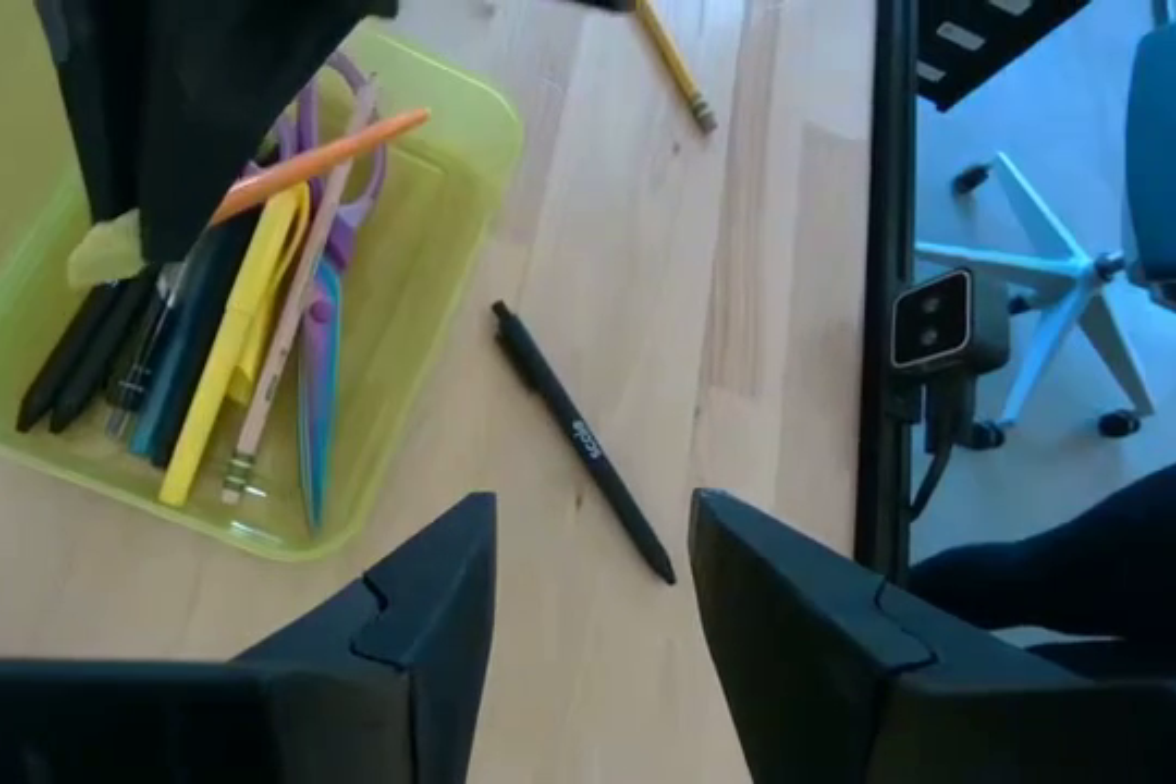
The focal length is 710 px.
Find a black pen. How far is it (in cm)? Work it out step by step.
Position in the image: (512, 336)
Opposite edges: (492, 307), (673, 582)
Size in pixels = √((673 − 492)² + (582 − 307)²) = 329 px
True size ≈ 14.3 cm
Depth = focal length × true size ÷ size in pixels = 710 × 14.3 ÷ 329 = 30.9 cm
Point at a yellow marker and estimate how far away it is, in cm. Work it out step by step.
Position in the image: (286, 205)
Opposite edges: (168, 504), (295, 188)
Size in pixels = √((295 − 168)² + (504 − 188)²) = 341 px
True size ≈ 12.8 cm
Depth = focal length × true size ÷ size in pixels = 710 × 12.8 ÷ 341 = 26.7 cm
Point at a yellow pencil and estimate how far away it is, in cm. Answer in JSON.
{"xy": [658, 33], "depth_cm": 38.9}
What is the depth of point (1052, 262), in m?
1.49
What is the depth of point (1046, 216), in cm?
156.8
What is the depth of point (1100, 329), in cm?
152.4
